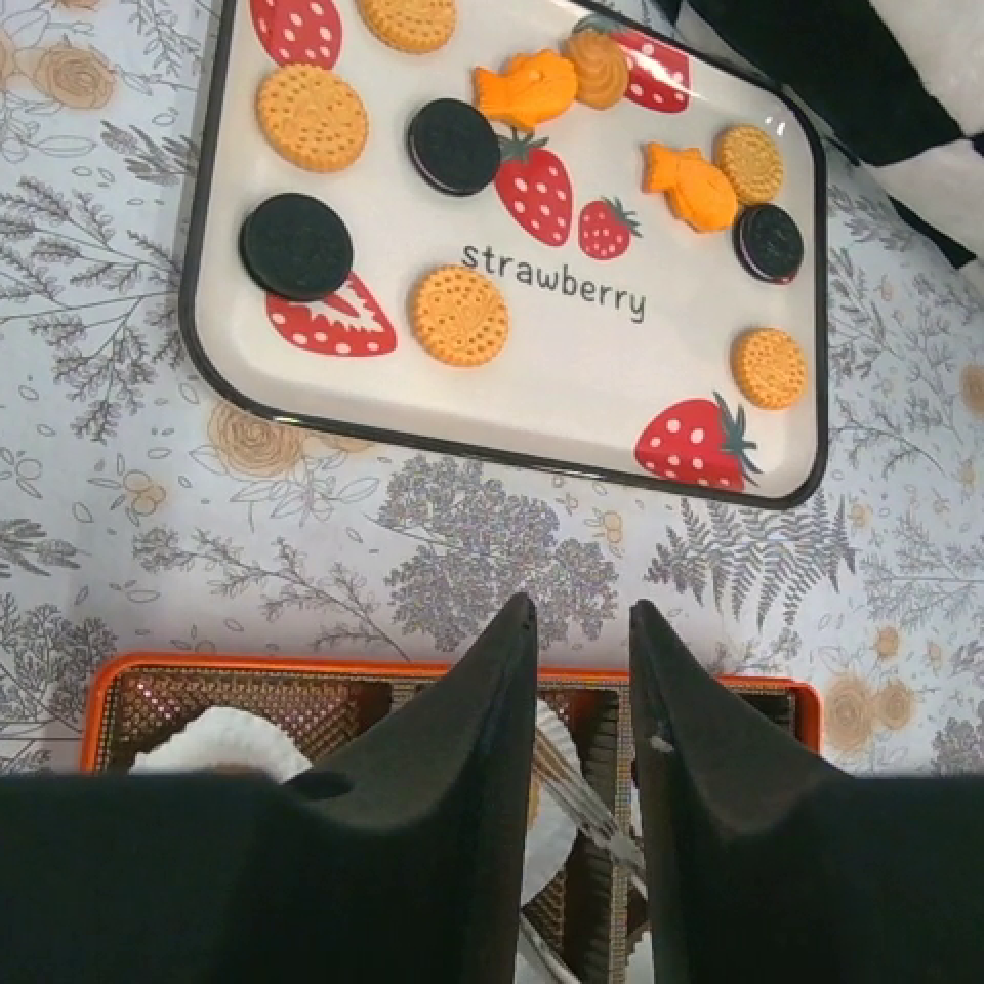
With the gripper at the image centre, which of its sides is less likely to bump the orange-yellow cookie at <314, 121>, left or right?
Right
For someone looking through this camera's viewfinder, is the orange-yellow cookie at <314, 121> on their right or left?
Left
Is the gripper's right side, from the camera's view, the side facing the black cookie at <296, 244>?
No
